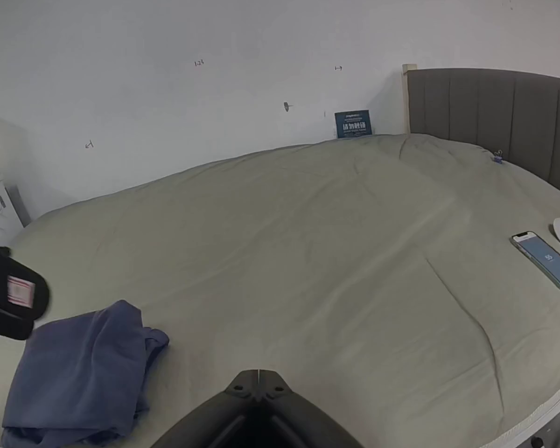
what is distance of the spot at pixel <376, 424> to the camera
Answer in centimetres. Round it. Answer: approx. 17 centimetres
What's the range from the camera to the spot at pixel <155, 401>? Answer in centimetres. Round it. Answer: approx. 21 centimetres
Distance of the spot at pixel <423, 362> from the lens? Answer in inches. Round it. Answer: approx. 8 inches
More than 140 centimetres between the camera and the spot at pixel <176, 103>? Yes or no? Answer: no
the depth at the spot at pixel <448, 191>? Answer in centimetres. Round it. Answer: approx. 51 centimetres
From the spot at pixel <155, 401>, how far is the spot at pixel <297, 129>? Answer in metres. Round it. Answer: approx. 1.20 metres
